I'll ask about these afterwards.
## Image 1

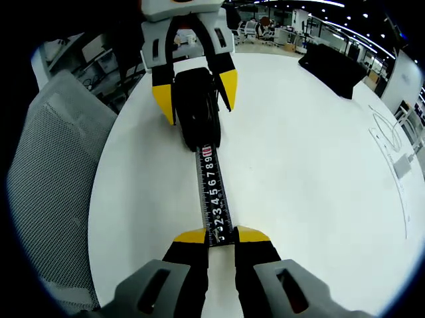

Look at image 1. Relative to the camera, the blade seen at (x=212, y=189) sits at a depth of 139mm.
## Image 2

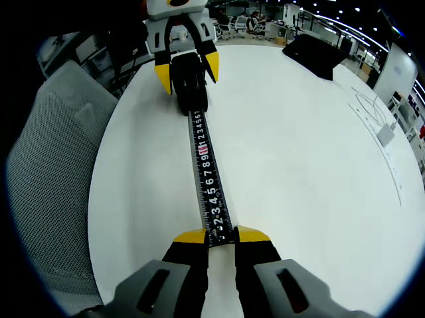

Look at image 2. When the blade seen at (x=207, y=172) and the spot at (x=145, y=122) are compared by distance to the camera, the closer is the blade seen at (x=207, y=172).
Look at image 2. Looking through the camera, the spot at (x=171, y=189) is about 149mm away.
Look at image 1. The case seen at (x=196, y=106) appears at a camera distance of 130mm.
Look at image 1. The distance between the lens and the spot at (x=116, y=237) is 121mm.
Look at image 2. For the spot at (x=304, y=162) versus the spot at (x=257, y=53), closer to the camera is the spot at (x=304, y=162).
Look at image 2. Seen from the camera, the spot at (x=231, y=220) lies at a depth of 130mm.
